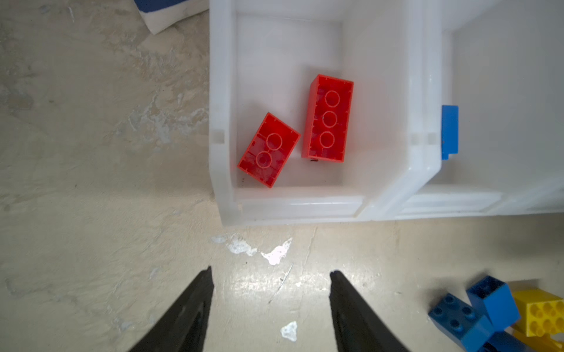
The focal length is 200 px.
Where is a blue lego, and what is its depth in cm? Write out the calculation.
Pixel: (461, 323)
Endpoints: (449, 337), (473, 309)
Size in the image = √((473 - 449)² + (337 - 309)²) = 37 px
True size ≈ 3.3 cm
Distance = focal length · true size / size in the image = 200 · 3.3 / 37 = 17.8 cm
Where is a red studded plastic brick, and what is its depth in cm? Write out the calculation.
Pixel: (275, 141)
Endpoints: (253, 177), (285, 123)
Size in the image = √((285 - 253)² + (177 - 123)²) = 63 px
True size ≈ 4.7 cm
Distance = focal length · true size / size in the image = 200 · 4.7 / 63 = 14.9 cm
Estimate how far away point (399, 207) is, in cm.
14.7
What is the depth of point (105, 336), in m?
0.164
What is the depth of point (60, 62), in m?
0.159
